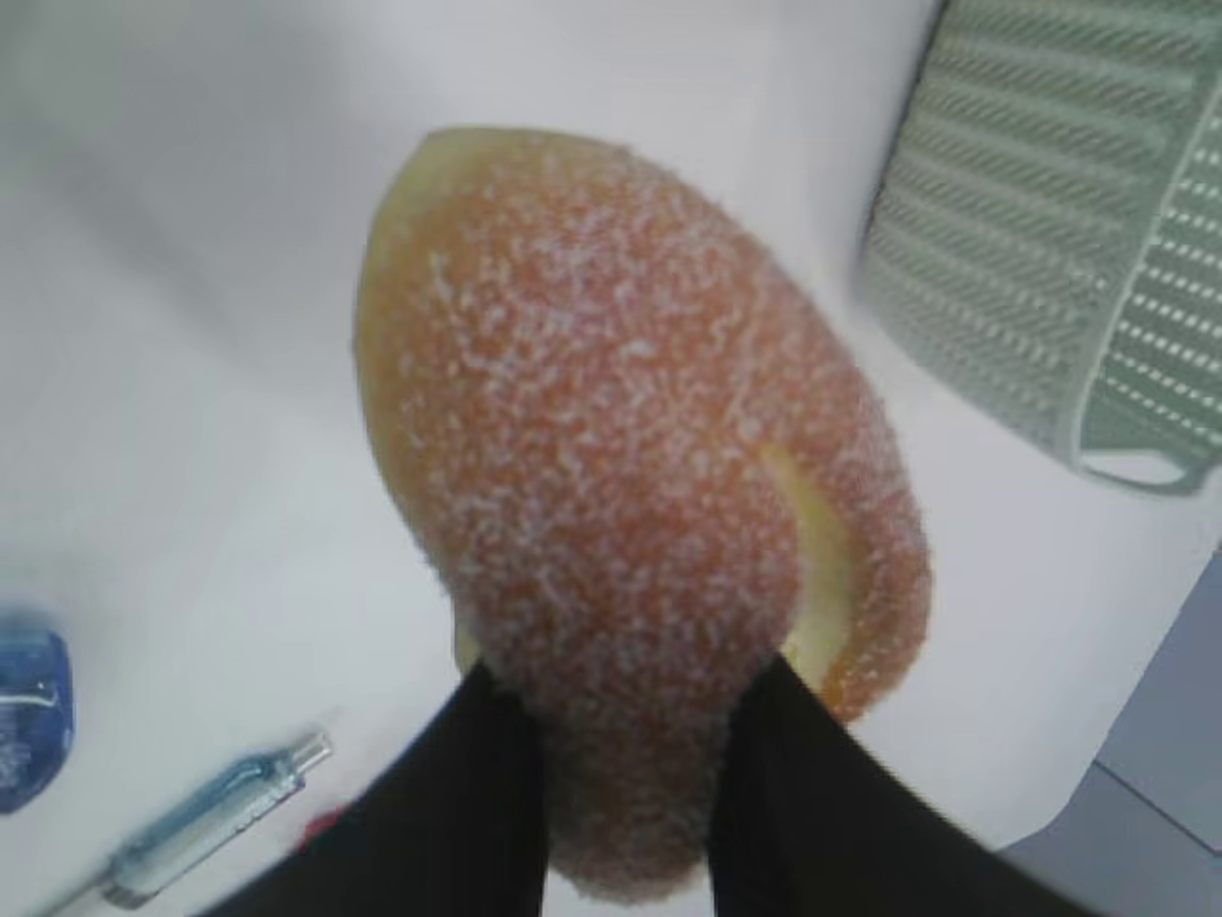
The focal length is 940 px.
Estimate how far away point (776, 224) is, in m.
0.288
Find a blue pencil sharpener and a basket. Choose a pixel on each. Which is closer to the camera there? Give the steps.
Blue pencil sharpener: pixel (35, 679), depth ≈ 20.0 cm
Basket: pixel (1041, 266), depth ≈ 24.3 cm
Depths: 20.0 < 24.3
Closer to the camera: blue pencil sharpener
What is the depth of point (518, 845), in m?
0.076
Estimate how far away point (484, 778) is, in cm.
7.9
